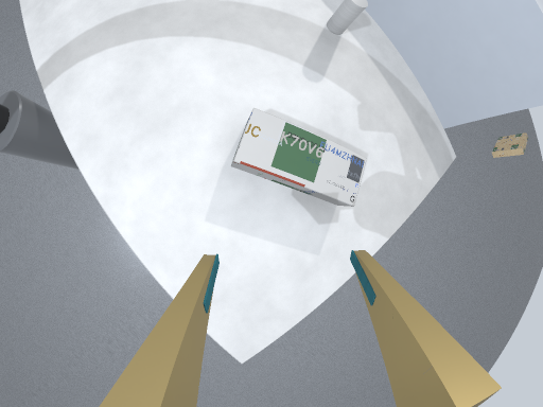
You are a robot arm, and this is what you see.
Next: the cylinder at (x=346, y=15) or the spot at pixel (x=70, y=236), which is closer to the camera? the cylinder at (x=346, y=15)
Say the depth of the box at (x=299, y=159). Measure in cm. 24.8cm
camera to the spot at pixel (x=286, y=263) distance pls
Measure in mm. 292mm
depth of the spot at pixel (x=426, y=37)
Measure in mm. 411mm
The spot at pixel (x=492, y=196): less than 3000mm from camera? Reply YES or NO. YES
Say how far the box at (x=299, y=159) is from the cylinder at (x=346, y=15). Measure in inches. 9.0in
